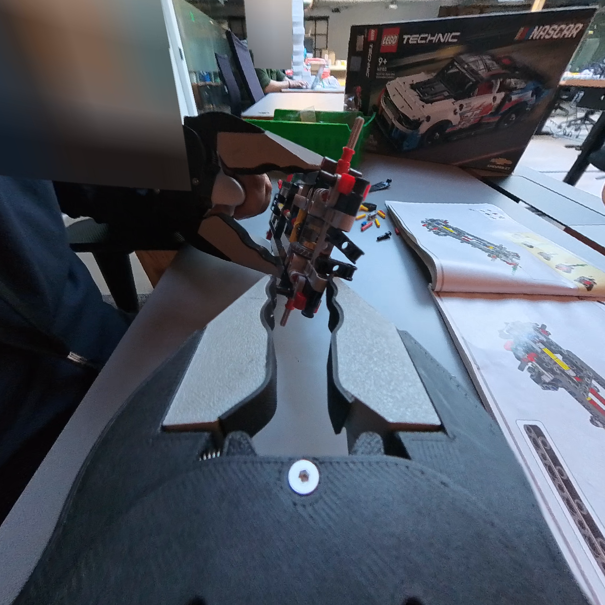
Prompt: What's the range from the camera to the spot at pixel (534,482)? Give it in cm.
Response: 15.2 cm

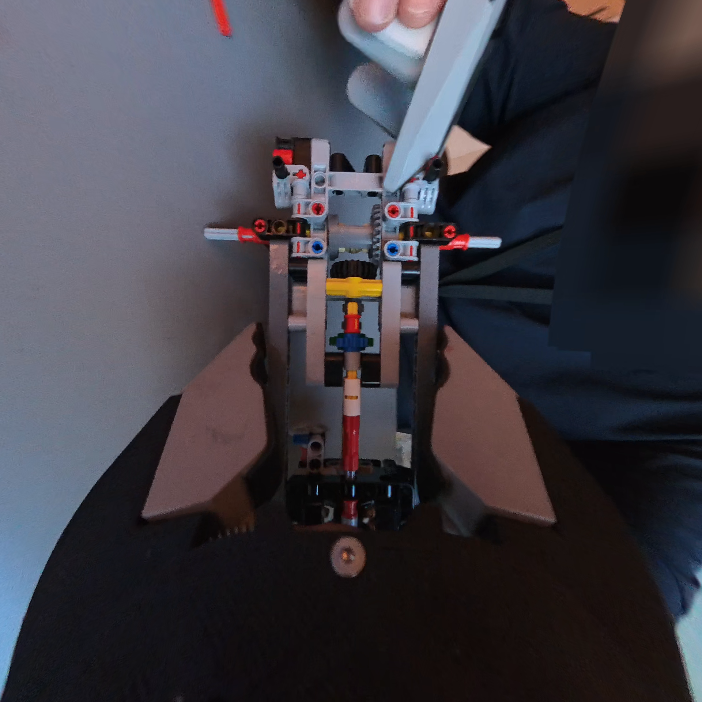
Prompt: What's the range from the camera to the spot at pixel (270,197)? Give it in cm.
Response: 16.8 cm

